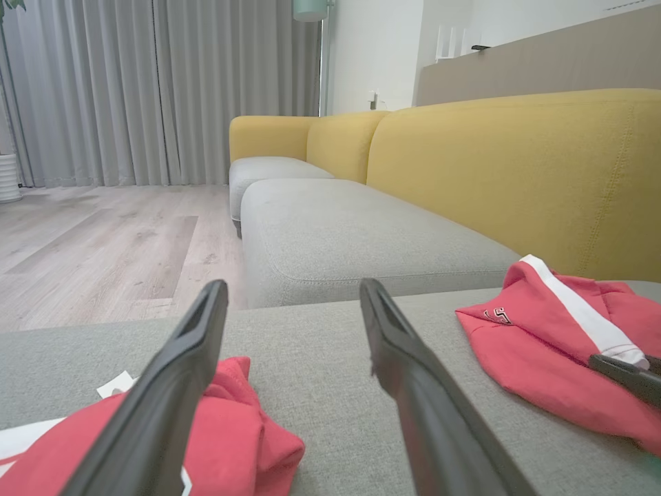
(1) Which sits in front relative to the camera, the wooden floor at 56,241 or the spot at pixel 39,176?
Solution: wooden floor at 56,241
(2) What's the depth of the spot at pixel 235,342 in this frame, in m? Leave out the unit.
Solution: 0.31
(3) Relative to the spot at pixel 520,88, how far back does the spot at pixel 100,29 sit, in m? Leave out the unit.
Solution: 1.49
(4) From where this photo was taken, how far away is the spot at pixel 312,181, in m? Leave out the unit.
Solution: 1.42
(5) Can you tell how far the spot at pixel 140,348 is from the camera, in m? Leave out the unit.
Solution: 0.29
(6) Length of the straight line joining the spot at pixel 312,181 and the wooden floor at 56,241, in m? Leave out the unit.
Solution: 1.36
